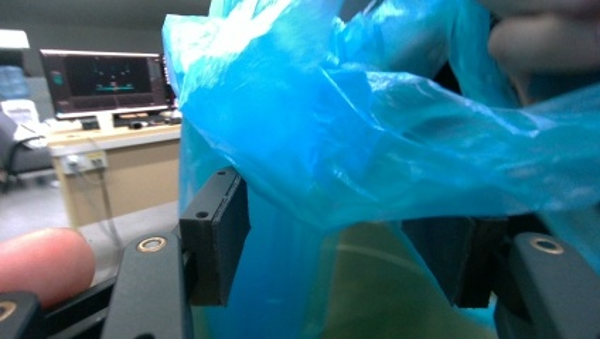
Comparing point (53, 43) and point (45, 158), the more distant object is point (53, 43).
Point (14, 109) has a depth from the camera of 339 centimetres.
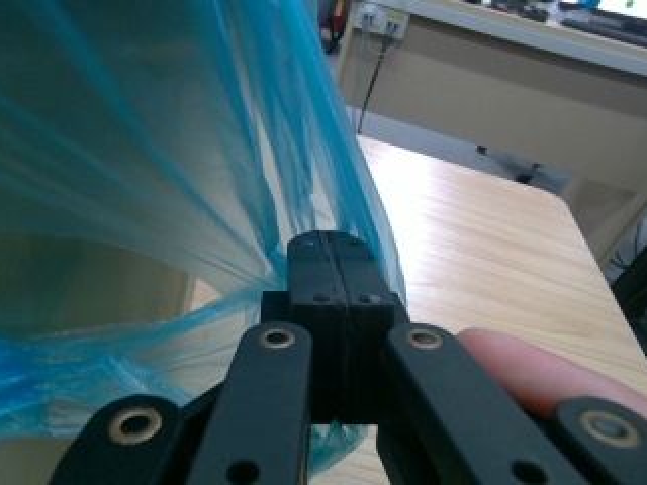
Comparing point (385, 61) and point (389, 178), the more distant object is point (385, 61).
Point (540, 148) has a depth from the camera of 160 centimetres.
